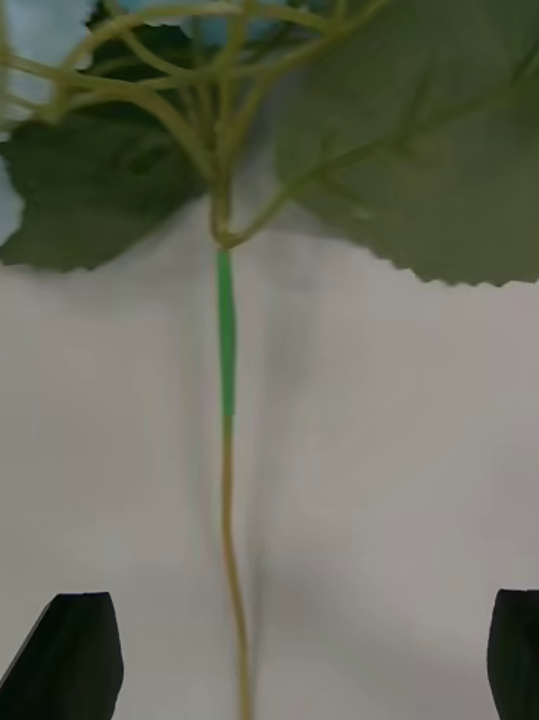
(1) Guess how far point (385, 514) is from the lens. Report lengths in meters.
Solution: 0.160 meters
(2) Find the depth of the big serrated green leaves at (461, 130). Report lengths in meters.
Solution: 0.132 meters
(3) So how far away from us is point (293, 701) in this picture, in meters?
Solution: 0.179 meters
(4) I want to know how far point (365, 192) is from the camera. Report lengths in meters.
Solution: 0.142 meters
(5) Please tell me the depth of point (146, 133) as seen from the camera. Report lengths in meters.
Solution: 0.147 meters
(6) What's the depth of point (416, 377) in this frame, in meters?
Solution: 0.150 meters
